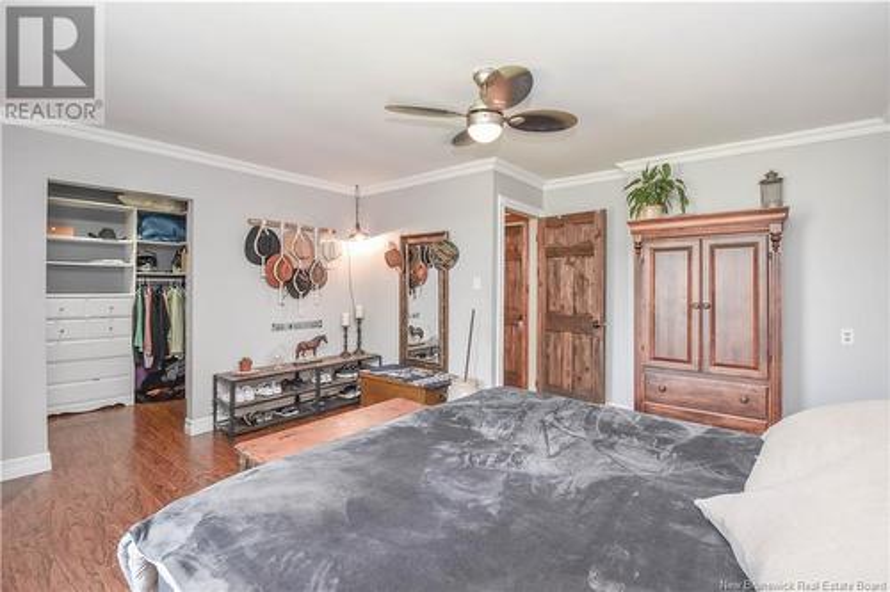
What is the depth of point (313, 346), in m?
4.500
